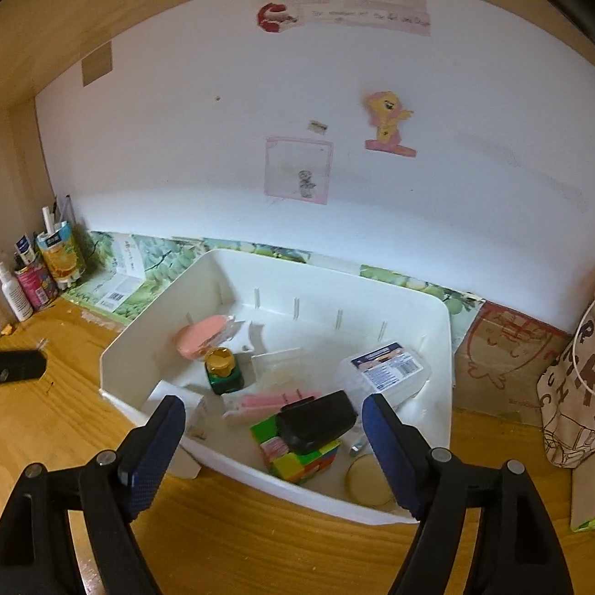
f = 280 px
the on-screen vertical direction for getting the colourful cube at (298, 458) to the white bin at (445, 330) is up
To place the black case at (316, 419) at the white bin at (445, 330), the robot would have to move it horizontally to the right in the image.
To place the labelled box at (390, 366) at the green jar, the robot would have to move it horizontally to the left in the image.
In the image, the colourful cube at (298, 458) is, relative to the white bin at (445, 330), on the left.
The colourful cube at (298, 458) is the target; the vertical direction the labelled box at (390, 366) needs to travel in the image is down.
